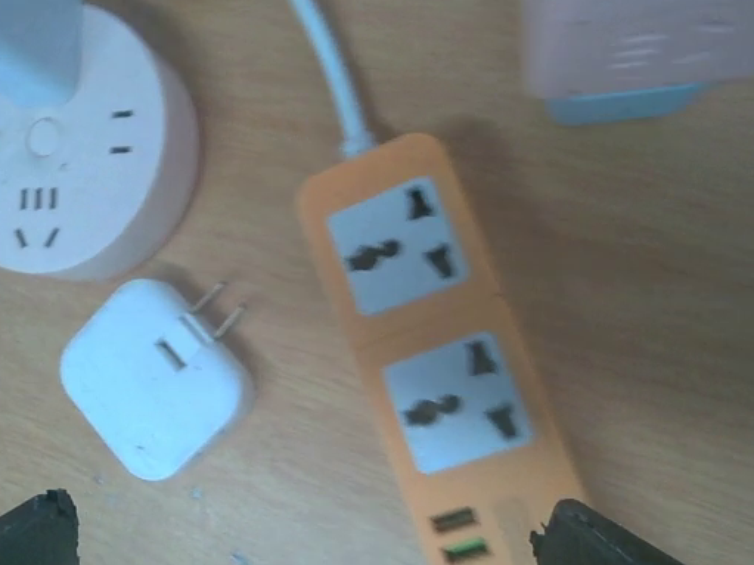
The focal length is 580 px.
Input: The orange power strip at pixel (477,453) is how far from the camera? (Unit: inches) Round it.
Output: Around 7 in.
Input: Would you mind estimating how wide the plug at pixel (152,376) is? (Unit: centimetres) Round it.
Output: Probably around 7 cm.
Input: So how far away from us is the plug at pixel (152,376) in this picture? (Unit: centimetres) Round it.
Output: Close to 21 cm.
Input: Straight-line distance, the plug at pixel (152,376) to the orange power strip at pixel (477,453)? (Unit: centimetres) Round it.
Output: 11 cm
